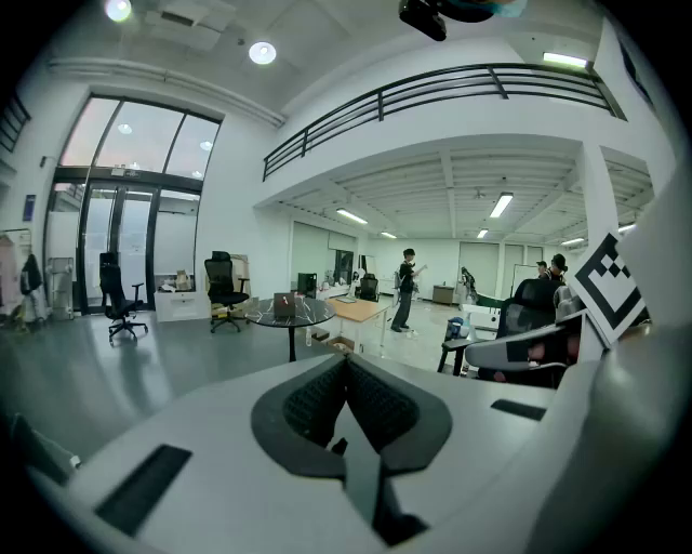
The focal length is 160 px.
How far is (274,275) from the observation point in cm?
430.2

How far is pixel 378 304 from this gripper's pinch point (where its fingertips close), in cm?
279.6

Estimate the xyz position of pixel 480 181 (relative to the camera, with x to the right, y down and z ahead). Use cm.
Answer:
(230.3, -158.5, 205.1)

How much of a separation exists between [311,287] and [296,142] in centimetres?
371.2

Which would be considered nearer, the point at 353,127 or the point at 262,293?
the point at 353,127

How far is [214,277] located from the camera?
7.561ft

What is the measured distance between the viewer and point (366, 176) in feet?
8.645

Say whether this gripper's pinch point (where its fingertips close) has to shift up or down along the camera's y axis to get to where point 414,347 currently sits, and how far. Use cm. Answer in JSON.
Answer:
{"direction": "down", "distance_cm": 130.5}

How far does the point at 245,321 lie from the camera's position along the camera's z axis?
8.952 ft

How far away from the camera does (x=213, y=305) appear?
2.661 m

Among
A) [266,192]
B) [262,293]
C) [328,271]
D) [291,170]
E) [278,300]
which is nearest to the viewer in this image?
[278,300]

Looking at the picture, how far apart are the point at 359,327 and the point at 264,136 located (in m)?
5.206

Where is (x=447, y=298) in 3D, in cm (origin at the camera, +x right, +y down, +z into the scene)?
(410.8, 91.6, 584.9)

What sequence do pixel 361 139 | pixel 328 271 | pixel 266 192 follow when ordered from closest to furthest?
pixel 361 139 < pixel 266 192 < pixel 328 271

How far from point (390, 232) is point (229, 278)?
5634 millimetres

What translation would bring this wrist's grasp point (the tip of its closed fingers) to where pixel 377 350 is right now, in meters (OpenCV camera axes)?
(0.590, 1.264, 2.581)

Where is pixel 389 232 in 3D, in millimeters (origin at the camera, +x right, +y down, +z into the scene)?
(1823, -1712, 6241)

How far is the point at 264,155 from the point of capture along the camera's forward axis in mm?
3547

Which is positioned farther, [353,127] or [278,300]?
[353,127]

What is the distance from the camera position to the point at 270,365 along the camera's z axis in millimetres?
1641

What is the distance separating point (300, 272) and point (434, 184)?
4.406 meters

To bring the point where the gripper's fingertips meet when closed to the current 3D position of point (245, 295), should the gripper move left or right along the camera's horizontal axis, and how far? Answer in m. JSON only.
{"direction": "left", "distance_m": 1.659}

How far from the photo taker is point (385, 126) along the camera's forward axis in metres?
1.514

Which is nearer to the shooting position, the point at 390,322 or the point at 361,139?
the point at 361,139

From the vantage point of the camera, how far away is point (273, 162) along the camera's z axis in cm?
340.6

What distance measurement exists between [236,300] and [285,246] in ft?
8.544

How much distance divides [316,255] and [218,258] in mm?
3673
